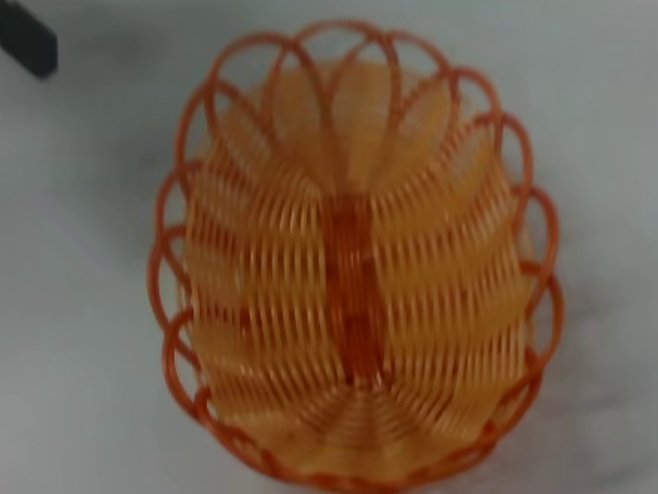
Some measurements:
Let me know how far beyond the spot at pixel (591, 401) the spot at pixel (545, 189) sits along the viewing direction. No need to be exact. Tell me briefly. Roughly 5 cm farther from the camera.
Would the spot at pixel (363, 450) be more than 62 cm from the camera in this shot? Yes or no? No
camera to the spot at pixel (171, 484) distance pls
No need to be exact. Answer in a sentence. The camera is 29 cm from the spot at pixel (171, 484).
